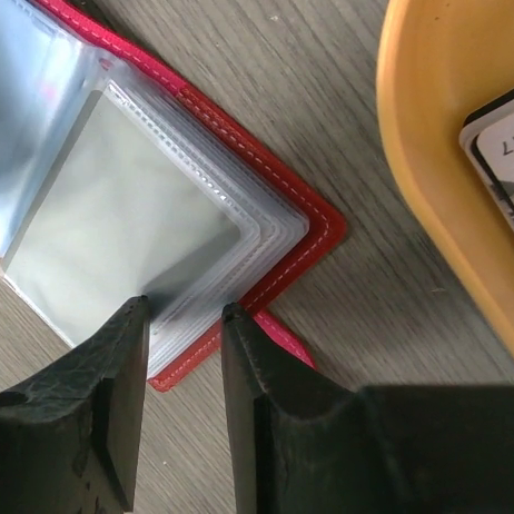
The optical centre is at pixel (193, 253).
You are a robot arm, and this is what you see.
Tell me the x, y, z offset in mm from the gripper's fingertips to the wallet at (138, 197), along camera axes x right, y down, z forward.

-12, -33, -19

